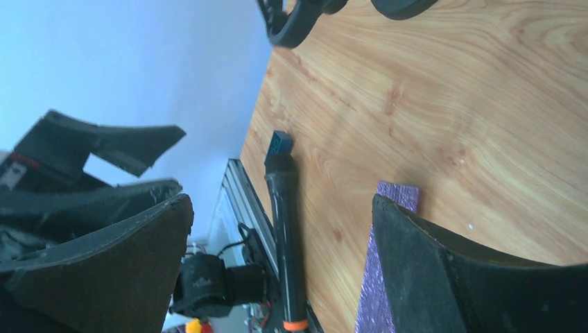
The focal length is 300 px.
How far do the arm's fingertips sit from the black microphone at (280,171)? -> 27.6 cm
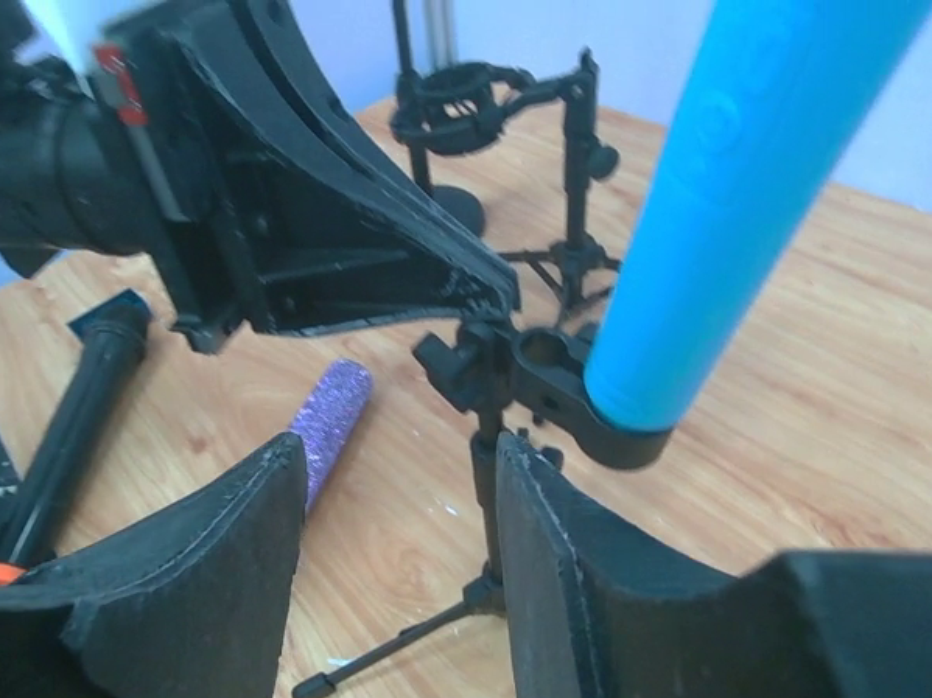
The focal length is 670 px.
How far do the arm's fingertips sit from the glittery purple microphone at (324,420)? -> 30.6 cm
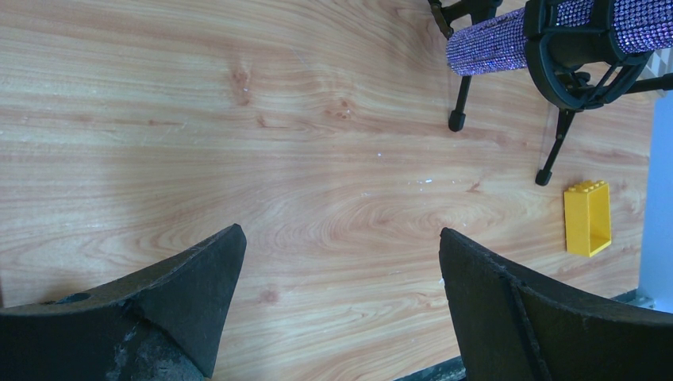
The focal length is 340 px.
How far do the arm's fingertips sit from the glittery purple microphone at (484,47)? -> 17.6 cm
